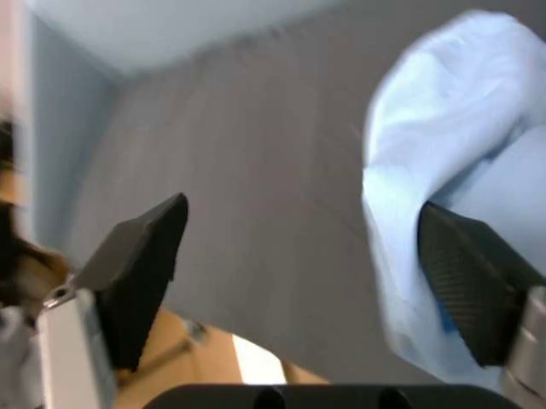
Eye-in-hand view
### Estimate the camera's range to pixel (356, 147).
18.1 in

